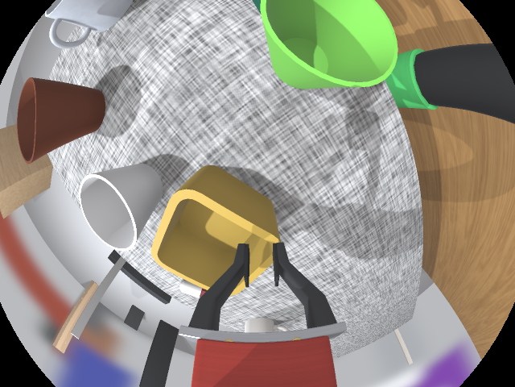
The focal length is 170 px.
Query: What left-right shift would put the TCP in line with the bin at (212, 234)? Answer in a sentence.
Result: To line the gripper up with the bin at (212, 234), it needs to move 6.2 cm left.
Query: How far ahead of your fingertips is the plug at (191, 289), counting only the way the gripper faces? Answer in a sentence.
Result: The plug at (191, 289) lies ahead of the gripper tips, along the gripper axis, by 4.1 cm.
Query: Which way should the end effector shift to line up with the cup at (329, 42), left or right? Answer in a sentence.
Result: The lateral correction needed for the cup at (329, 42) is to the right.
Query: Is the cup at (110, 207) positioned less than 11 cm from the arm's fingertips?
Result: No
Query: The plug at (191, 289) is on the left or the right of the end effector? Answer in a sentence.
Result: Relative to my fingers, the plug at (191, 289) is on my left.
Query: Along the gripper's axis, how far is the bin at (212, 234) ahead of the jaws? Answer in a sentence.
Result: For the fingertips to be even with the bin at (212, 234), the arm must advance 6.9 cm.
